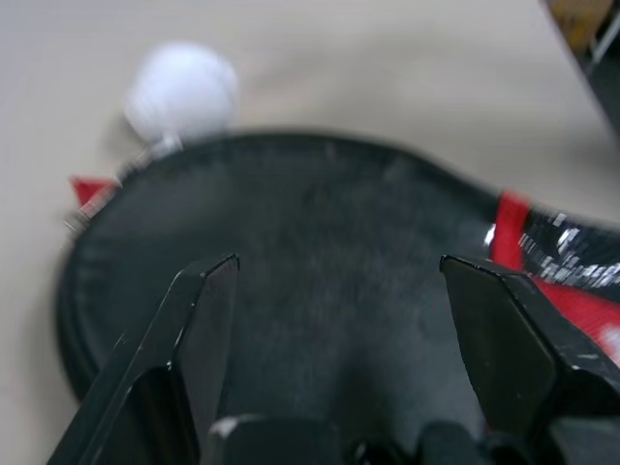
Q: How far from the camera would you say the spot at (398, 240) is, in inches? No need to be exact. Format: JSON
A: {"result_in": 7}
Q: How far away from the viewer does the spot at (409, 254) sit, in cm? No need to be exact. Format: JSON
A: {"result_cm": 17}
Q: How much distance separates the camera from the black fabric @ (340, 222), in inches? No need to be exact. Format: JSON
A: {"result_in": 7}
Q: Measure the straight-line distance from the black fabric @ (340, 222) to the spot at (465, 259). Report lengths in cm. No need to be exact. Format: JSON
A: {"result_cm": 9}
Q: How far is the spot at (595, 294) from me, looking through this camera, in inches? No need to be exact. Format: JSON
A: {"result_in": 6}
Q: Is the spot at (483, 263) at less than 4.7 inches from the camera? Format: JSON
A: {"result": true}
